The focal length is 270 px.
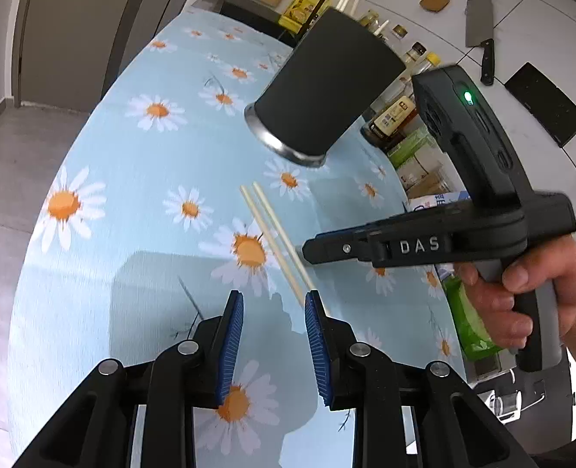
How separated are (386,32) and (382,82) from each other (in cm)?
48.3

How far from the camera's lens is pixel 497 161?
10.0 cm

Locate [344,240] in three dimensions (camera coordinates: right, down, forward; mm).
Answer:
(37, 4, 172)

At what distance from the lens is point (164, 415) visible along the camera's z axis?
1.87 inches

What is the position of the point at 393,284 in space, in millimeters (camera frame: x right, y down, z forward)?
(119, 57, 283)

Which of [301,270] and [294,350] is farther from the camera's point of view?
[301,270]

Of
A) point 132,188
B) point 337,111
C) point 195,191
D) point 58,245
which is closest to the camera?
point 58,245

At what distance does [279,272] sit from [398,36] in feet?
2.238

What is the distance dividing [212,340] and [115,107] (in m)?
0.225

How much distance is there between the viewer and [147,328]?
124 mm

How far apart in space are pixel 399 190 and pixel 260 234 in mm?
342

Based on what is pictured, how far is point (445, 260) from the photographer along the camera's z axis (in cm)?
10.9

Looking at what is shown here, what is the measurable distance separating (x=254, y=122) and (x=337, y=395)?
283 millimetres

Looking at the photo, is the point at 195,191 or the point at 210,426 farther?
the point at 195,191

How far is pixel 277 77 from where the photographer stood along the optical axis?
25.6cm

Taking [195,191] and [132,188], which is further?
[195,191]

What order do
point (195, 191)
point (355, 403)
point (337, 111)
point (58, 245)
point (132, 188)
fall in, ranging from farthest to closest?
point (337, 111) > point (195, 191) > point (132, 188) > point (58, 245) > point (355, 403)

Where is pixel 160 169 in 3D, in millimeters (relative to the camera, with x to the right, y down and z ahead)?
(-97, -50, 184)

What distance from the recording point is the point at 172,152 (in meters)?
0.200

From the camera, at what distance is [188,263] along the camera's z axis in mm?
160

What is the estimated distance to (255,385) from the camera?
142mm

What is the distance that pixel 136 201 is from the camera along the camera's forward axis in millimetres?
159

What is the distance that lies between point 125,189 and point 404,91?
50.1cm
